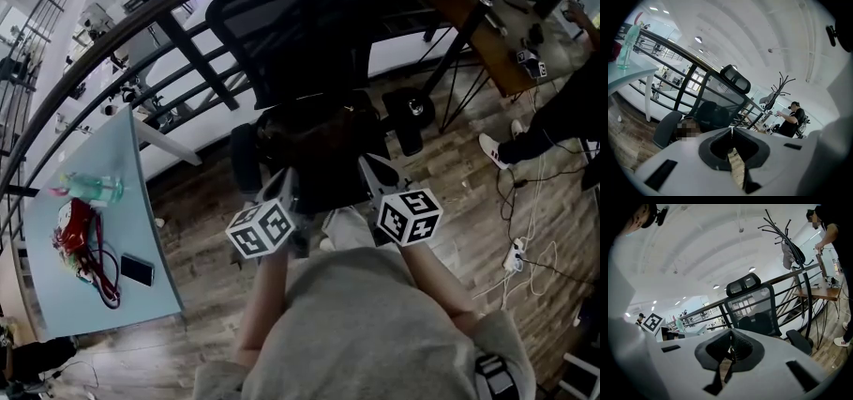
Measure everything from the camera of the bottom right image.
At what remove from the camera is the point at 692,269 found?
9.776 ft

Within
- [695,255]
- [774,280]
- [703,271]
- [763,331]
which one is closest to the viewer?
[763,331]

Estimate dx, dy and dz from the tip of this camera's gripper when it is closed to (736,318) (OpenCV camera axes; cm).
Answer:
(6.7, 13.6, 45.9)

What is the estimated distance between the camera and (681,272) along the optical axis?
2539 mm

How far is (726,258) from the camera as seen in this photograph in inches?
124.54

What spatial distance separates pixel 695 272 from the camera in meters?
3.35

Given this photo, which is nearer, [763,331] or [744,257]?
[763,331]

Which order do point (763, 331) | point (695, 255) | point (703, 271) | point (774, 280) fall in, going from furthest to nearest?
1. point (703, 271)
2. point (695, 255)
3. point (774, 280)
4. point (763, 331)

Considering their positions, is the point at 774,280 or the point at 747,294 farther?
the point at 774,280

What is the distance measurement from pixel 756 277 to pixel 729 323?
0.73 meters

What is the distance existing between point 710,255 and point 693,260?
0.98m

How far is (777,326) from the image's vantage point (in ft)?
1.29

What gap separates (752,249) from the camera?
2.75 meters

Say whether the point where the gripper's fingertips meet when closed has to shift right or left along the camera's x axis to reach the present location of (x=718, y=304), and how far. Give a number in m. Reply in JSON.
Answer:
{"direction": "left", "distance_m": 0.179}

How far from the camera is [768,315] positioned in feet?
1.43

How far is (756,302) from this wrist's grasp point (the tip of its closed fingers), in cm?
45.8

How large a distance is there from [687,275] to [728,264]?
9.540ft

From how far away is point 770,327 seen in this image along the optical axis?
1.386 ft

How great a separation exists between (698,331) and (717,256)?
147.72 inches

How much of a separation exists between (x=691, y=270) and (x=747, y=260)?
389.7 cm

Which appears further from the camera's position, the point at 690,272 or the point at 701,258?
the point at 690,272

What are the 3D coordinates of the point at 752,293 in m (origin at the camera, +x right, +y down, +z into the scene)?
(0.202, -0.063, 0.516)

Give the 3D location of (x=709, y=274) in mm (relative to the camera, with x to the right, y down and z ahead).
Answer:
(-1624, -2017, 4123)

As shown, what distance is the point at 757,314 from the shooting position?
48.5 cm

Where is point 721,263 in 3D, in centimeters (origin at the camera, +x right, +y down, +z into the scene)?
(-60.8, -250.9, 349.1)

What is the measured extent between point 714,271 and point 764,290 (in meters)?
4.34

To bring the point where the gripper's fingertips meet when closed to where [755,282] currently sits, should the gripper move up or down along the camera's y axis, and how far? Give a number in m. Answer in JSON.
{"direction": "up", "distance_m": 0.213}
